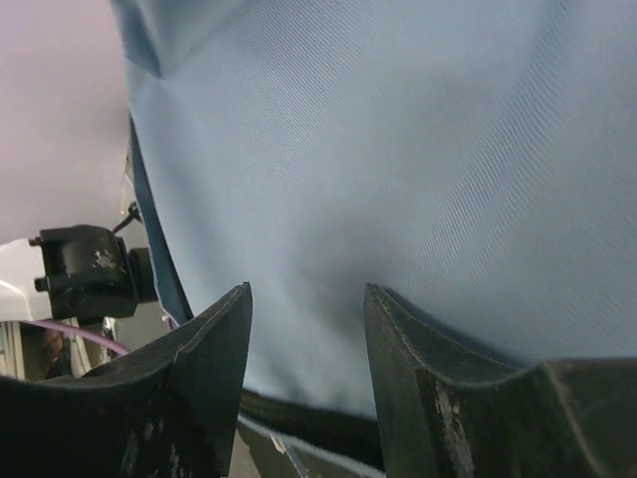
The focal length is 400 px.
(1) What's the camera's distance to the fabric at (400, 149)?
[a] 20 millimetres [b] 38 millimetres [c] 127 millimetres [d] 69 millimetres
Solution: [c]
(2) What's the camera's distance to the surface at (383, 140)?
[a] 89 millimetres [b] 131 millimetres [c] 284 millimetres [d] 193 millimetres
Solution: [b]
(3) What's the camera's distance to the surface at (343, 328)?
[a] 154 millimetres [b] 235 millimetres
Solution: [a]
(4) What's the camera's distance to the surface at (95, 239)?
[a] 254 millimetres [b] 383 millimetres
Solution: [b]
